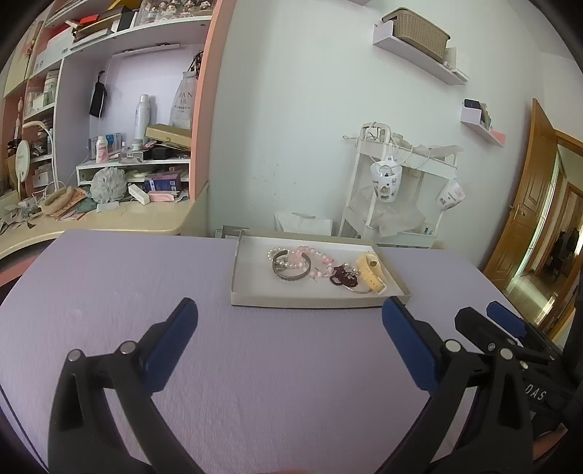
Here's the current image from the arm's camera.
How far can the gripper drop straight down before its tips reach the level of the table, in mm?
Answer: approx. 148 mm
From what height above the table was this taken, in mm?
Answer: approx. 240 mm
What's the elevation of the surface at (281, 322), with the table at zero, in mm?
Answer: approx. 0 mm
